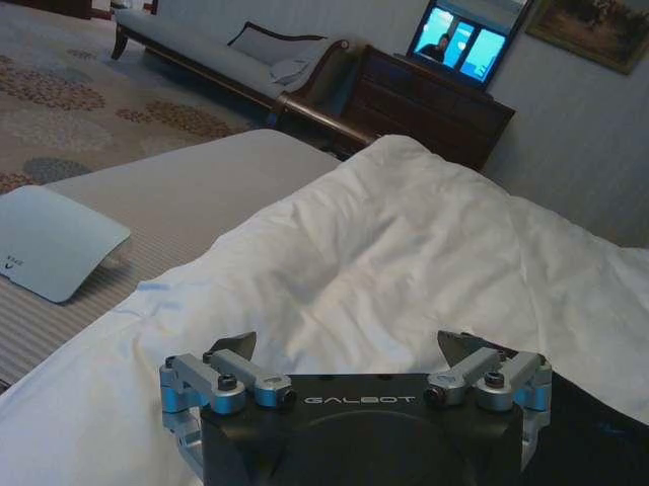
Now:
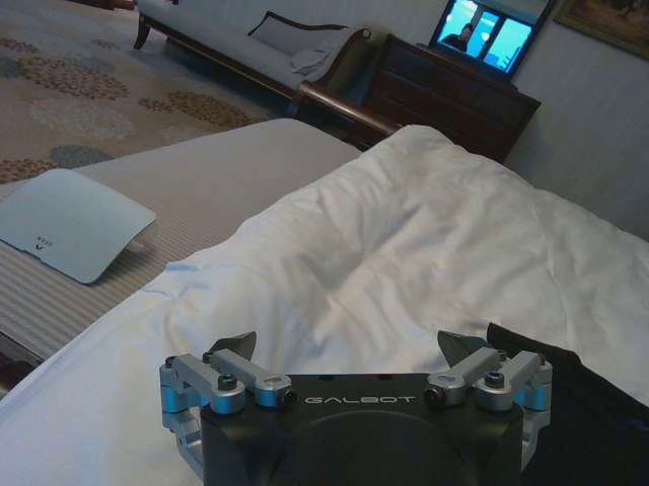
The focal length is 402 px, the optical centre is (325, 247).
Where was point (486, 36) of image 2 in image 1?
[462, 46]
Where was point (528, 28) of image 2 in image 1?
[502, 38]
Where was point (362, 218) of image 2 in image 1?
[338, 230]
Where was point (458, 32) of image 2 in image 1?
[436, 42]
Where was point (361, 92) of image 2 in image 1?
[340, 102]
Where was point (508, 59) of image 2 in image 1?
[484, 67]
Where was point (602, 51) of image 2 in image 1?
[572, 61]
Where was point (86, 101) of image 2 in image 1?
[62, 113]
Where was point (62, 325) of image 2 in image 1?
[32, 346]
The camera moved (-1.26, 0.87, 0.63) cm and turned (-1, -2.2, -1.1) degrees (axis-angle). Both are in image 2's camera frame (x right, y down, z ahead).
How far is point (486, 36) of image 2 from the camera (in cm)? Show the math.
In image 1: (462, 46)
Lens distortion: small
With the camera's turn undone = (462, 46) rotated by (1, 2.2, 1.1) degrees = (485, 37)
Parallax in x = 485 - 486 = -1 px, too small to triangulate
Depth ≈ 292.4 cm
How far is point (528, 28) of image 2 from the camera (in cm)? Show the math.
In image 1: (502, 38)
Lens distortion: small
With the camera's turn undone = (502, 38) rotated by (1, 2.2, 1.1) degrees = (527, 29)
Parallax in x = 527 - 528 = -1 px, too small to triangulate
Depth ≈ 282.3 cm
